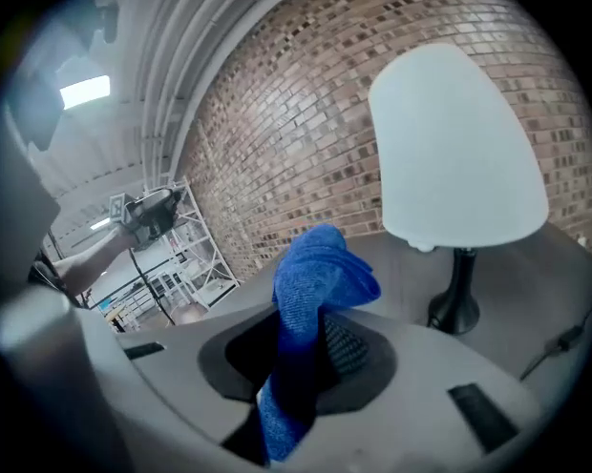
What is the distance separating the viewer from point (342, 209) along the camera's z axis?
29.71 inches

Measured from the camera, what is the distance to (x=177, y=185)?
1.663 m

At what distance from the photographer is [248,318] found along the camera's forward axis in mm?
76

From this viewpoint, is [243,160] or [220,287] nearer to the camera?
[243,160]

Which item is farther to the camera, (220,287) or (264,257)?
(220,287)

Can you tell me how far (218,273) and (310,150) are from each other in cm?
255.3

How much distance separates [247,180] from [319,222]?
2.209ft

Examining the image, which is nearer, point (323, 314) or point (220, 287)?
point (323, 314)

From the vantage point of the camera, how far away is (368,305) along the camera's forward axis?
0.961 feet

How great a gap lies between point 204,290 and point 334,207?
8.386ft

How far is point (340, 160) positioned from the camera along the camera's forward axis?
25.25 inches

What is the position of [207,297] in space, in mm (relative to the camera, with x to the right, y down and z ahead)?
(-1402, 975, 1990)

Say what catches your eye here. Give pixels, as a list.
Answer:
- lamp (454, 148)

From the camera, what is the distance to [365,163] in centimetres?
58.3

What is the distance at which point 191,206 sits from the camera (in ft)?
6.576

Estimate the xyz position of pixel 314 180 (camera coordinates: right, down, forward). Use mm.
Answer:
(105, -314, 769)

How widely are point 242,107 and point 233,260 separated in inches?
71.30

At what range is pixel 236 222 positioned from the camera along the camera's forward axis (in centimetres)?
143.8
